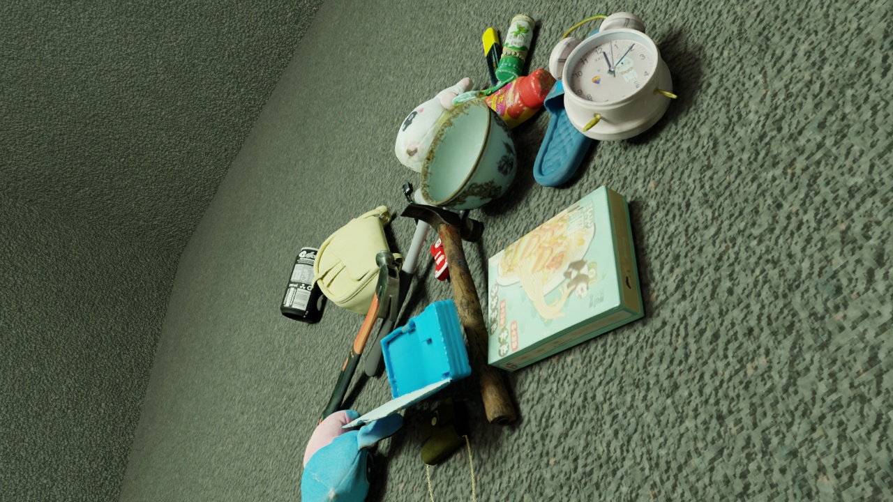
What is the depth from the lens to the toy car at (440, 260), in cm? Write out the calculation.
Edge pixels: (437, 239), (445, 280)
Physical size parallel to the image plane ≈ 6.3 cm
Size in the image = √((445 − 437)² + (280 − 239)²) = 42 px
Focal length ≈ 640 px
Distance from the camera = focal length × physical size ÷ size in the image = 640 × 6.3 ÷ 42 = 96.0 cm
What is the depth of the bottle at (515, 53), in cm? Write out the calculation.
Edge pixels: (525, 14), (504, 84)
Physical size parallel to the image plane ≈ 11.4 cm
Size in the image = √((525 − 504)² + (84 − 14)²) = 73 px
Distance from the camera = focal length × physical size ÷ size in the image = 640 × 11.4 ÷ 73 = 99.9 cm
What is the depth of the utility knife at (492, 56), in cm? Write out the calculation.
Edge pixels: (486, 29), (497, 82)
Physical size parallel to the image plane ≈ 9.2 cm
Size in the image = √((497 − 486)² + (82 − 29)²) = 54 px
Distance from the camera = focal length × physical size ÷ size in the image = 640 × 9.2 ÷ 54 = 109.0 cm
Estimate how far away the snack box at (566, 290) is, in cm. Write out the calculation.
Edge pixels: (621, 195), (491, 364)
Physical size parallel to the image plane ≈ 23.5 cm
Size in the image = √((621 − 491)² + (364 − 195)²) = 213 px
Distance from the camera = focal length × physical size ÷ size in the image = 640 × 23.5 ÷ 213 = 70.6 cm
